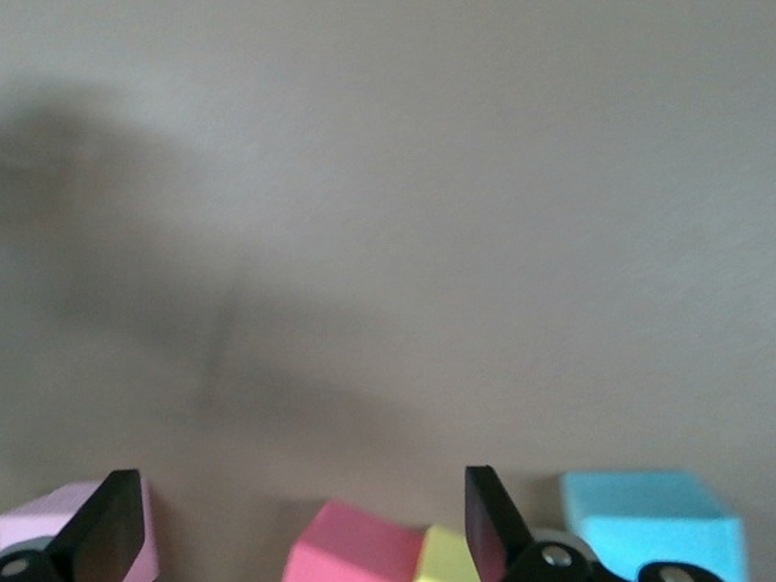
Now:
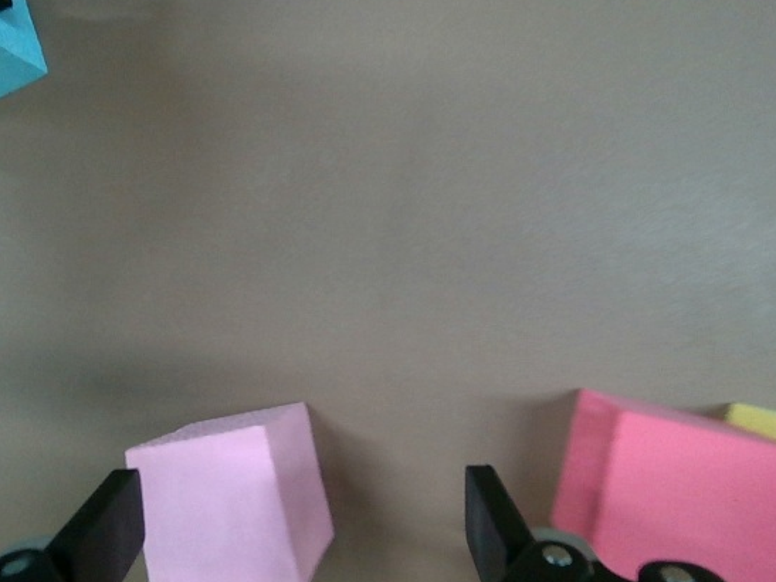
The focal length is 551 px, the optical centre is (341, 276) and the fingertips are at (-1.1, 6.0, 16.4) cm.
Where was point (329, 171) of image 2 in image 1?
[173, 309]
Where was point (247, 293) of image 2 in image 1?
[113, 392]
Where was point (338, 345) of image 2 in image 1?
[172, 439]
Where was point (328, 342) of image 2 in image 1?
[165, 436]
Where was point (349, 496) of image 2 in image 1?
[172, 549]
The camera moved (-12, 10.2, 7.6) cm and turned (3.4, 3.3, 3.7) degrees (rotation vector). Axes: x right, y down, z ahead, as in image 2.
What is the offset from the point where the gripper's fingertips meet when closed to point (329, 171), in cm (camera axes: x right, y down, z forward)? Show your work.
In image 1: (173, 309)
Lens distortion: small
With the camera's turn undone = (173, 309) rotated by (-3.4, -3.3, -3.7) degrees = (140, 355)
Parallax in x = 140 - 329 = -189 px
Pixels from centre = 140 - 341 = -201 px
Depth = (focal length × move right - pixels from centre × move ahead) / parallax = (551 × (-12) - (-201) × 7.6) / (-189) = (-6612 - (-1527.6)) / (-189) = -5084.4 / (-189) = 26.9 cm
Right of the camera = (x - centre x) × depth / focal length = (329 - 341) × 26.9 / 551 = -0.6 cm
Down from the camera = (y - centre y) × depth / focal length = (171 - 276) × 26.9 / 551 = -5.1 cm
From the fingertips = (right, down, depth) - fingertips = (-0.6, -5.1, 26.9) - (-1.1, 6.0, 16.4) = (0.5, -11.1, 10.5) cm
Would the fingertips close on that exact spot? no
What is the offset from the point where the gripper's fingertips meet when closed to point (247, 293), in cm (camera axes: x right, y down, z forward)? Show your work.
In image 1: (113, 392)
Lens distortion: small
With the camera's turn undone = (113, 392) rotated by (-3.4, -3.3, -3.7) degrees = (80, 446)
Parallax in x = 80 - 247 = -167 px
Pixels from centre = 80 - 341 = -261 px
Depth = (focal length × move right - pixels from centre × move ahead) / parallax = (551 × (-12) - (-261) × 7.6) / (-167) = (-6612 - (-1983.6)) / (-167) = -4628.4 / (-167) = 27.7 cm
Right of the camera = (x - centre x) × depth / focal length = (247 - 341) × 27.7 / 551 = -4.7 cm
Down from the camera = (y - centre y) × depth / focal length = (293 - 276) × 27.7 / 551 = 0.9 cm
From the fingertips = (right, down, depth) - fingertips = (-4.7, 0.9, 27.7) - (-1.1, 6.0, 16.4) = (-3.6, -5.1, 11.3) cm
Would the fingertips close on that exact spot? no
